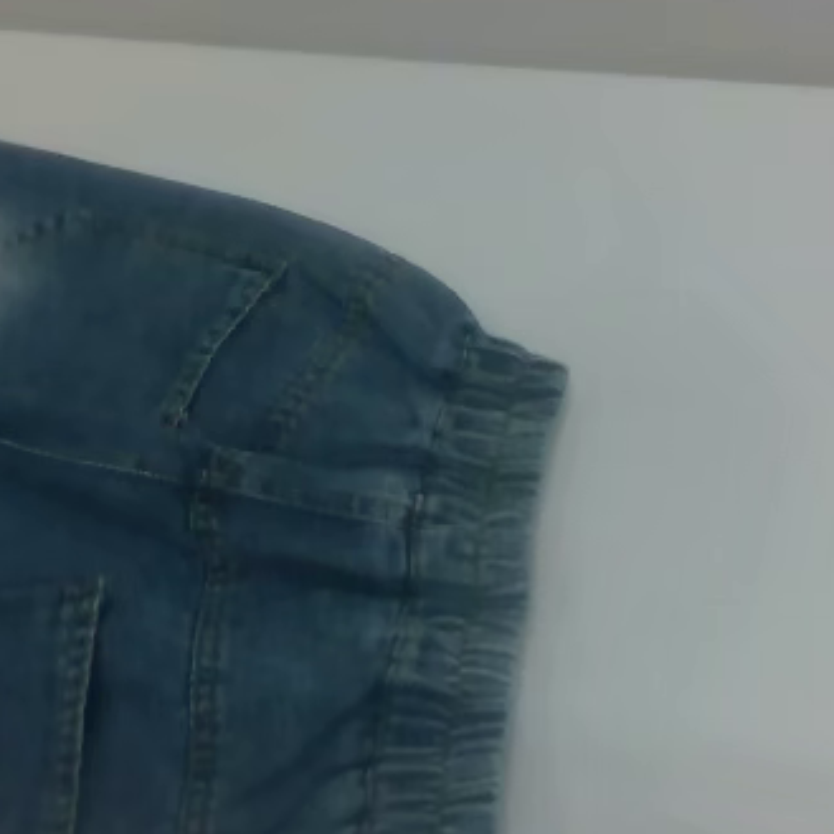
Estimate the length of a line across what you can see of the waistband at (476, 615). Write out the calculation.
Real span ≈ 3.8 cm
Edges: (407, 604), (520, 623)
Span in pixels = √((520 - 407)² + (623 - 604)²) = 115 px
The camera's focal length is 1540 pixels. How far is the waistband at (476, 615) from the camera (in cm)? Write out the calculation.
Depth = focal length × real span / span in pixels = 1540 × 3.8 / 115 = 50.9 cm
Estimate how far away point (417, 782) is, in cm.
46.9
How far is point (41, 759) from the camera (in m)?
0.48
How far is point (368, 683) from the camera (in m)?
0.49
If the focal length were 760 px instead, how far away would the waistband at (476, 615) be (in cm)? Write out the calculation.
Depth = focal length × real span / span in pixels = 760 × 3.8 / 115 = 25.1 cm
